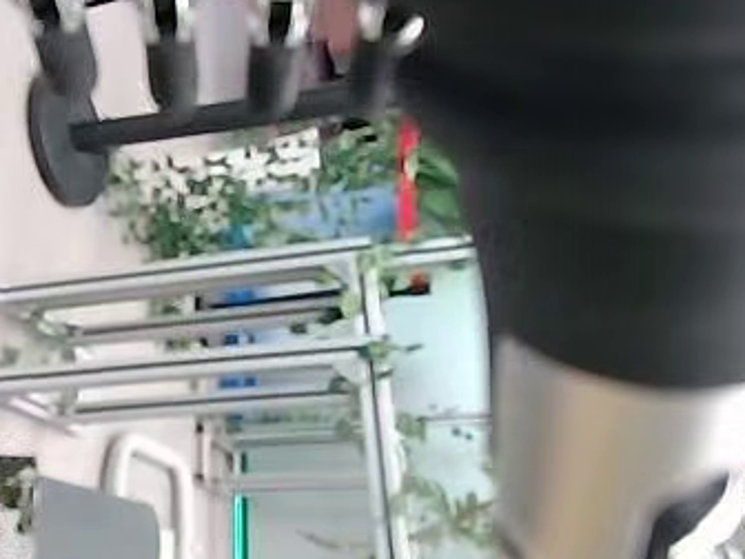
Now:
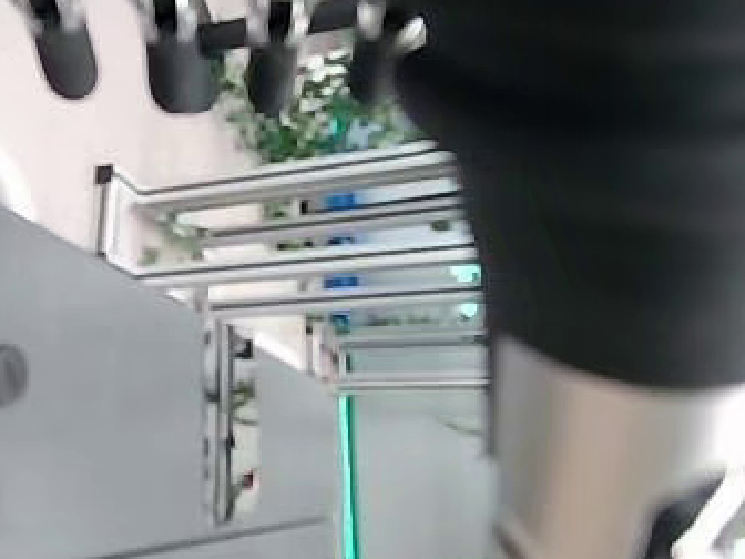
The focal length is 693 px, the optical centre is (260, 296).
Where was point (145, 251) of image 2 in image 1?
[3, 351]
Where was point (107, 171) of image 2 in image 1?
out of view
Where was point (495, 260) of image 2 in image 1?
on the gripper
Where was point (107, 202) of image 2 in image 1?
out of view
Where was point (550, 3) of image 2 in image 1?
on the gripper
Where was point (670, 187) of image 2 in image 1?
on the gripper
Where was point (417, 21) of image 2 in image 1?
on the gripper
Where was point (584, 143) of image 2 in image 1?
on the gripper
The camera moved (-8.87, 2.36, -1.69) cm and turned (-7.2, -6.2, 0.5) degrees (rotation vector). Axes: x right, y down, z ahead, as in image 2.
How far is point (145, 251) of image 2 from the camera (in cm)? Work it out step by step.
Same point in image 1: (3, 351)
Lens distortion: small
Without the rotation = (3, 351) rotated by (7.2, 6.2, -0.5) degrees = (86, 265)
Shift in x = 86 − 145 = -59 px
Pixels from centre = 86 − 260 = -174 px
Depth = (focal length × move right − pixels from centre × move ahead) ÷ shift = (693 × (-8.87) − (-174) × (-1.69)) ÷ (-59) = (-6146.91 − 294.06) ÷ (-59) = -6440.97 ÷ (-59) = 109.2 cm
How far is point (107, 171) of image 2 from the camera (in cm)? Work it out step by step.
Same point in image 1: out of view, so can't triangulate
Depth by eye ≈ 102.2 cm
